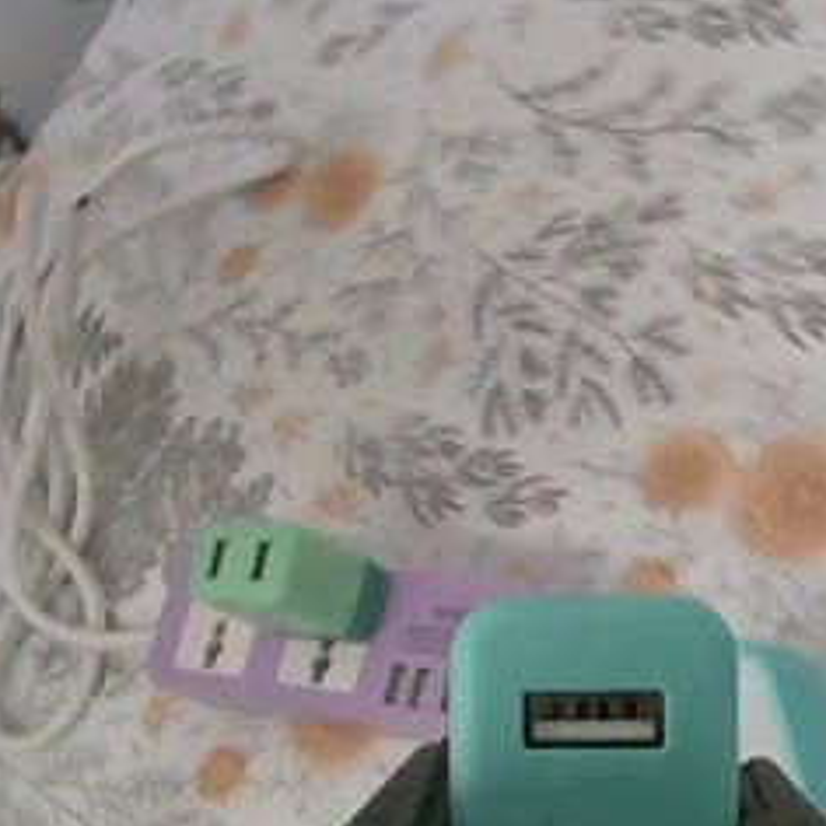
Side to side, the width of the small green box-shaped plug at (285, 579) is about 1.2 in.
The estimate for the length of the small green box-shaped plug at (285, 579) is 2.3 in.
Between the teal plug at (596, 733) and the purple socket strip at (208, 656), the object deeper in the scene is the purple socket strip.
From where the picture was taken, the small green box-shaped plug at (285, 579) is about 15.7 in away.
